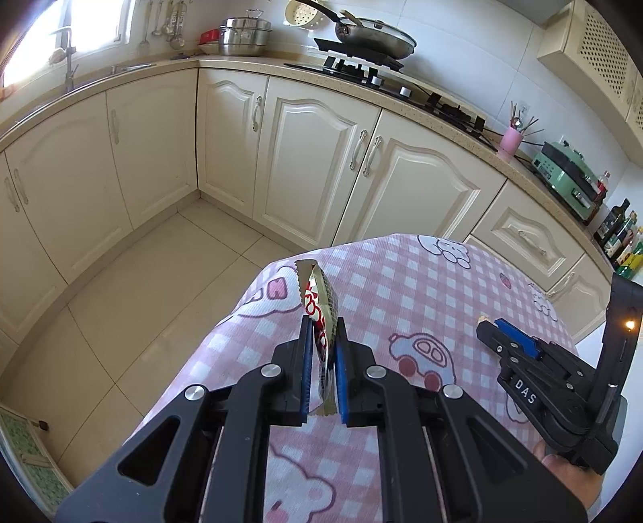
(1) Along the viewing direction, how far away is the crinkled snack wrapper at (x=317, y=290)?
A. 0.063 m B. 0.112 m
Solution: B. 0.112 m
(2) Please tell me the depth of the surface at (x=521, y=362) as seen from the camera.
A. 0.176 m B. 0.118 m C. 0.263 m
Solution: B. 0.118 m
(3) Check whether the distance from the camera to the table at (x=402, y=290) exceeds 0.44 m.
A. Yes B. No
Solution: B. No
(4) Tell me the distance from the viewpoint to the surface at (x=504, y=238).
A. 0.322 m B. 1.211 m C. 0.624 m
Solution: C. 0.624 m
